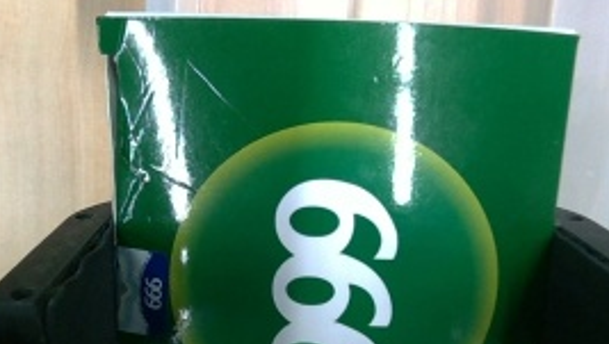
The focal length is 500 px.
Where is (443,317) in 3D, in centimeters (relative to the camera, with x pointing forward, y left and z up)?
(8.3, -2.3, -2.5)

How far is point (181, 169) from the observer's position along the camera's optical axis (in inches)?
3.13

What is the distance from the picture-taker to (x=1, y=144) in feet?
0.747

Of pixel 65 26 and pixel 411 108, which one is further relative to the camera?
pixel 65 26

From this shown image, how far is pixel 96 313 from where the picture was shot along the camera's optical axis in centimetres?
7.5

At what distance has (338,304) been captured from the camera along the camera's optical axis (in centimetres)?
8.2

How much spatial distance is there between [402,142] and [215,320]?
43mm

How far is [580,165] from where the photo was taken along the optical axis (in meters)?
0.272

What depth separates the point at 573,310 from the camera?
8.0cm

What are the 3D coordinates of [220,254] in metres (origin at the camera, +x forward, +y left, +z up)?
(0.080, 0.014, -0.014)

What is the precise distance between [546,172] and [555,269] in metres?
0.017

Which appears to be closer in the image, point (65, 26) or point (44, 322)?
point (44, 322)

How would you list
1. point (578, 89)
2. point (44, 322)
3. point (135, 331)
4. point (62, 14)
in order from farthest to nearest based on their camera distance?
1. point (578, 89)
2. point (62, 14)
3. point (135, 331)
4. point (44, 322)

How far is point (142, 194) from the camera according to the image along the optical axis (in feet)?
0.263

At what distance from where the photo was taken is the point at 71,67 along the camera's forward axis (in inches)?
9.05

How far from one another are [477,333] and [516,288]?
0.40 inches

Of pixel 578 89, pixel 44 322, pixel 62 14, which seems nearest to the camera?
pixel 44 322

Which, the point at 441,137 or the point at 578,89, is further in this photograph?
the point at 578,89

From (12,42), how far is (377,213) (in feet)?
0.713

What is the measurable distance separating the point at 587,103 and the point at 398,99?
0.765 feet

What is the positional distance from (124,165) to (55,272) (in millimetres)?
21

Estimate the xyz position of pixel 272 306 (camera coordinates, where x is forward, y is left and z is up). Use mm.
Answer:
(82, 5, -22)

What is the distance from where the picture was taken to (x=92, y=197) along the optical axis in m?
0.236
